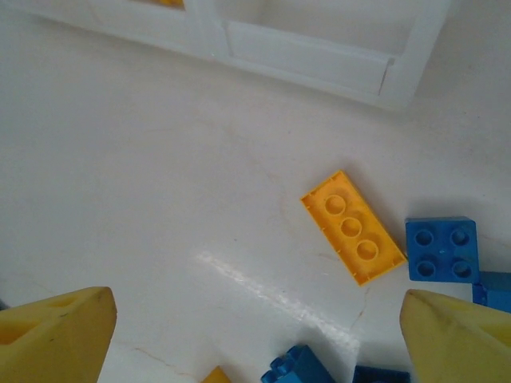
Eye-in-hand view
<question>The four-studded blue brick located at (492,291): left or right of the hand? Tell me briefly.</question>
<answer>To grasp the four-studded blue brick located at (492,291), the jaws have to slide right.</answer>
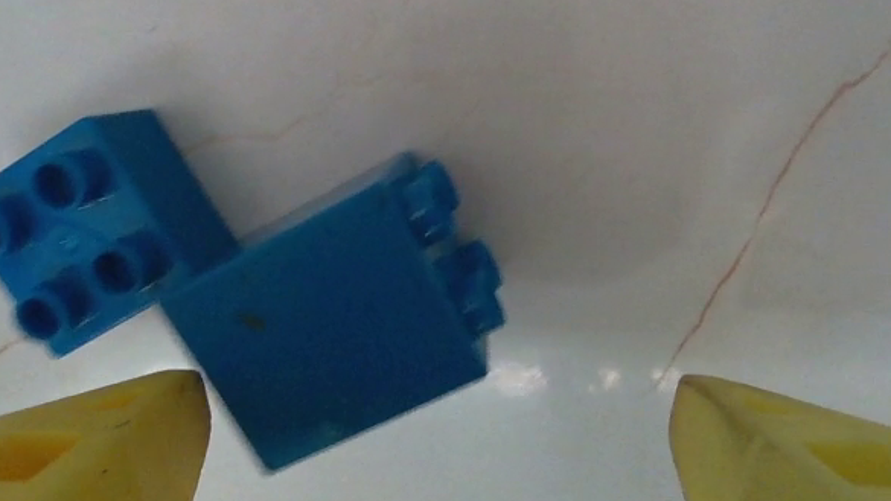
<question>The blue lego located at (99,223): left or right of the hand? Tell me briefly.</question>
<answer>To grasp the blue lego located at (99,223), the jaws have to slide left.</answer>
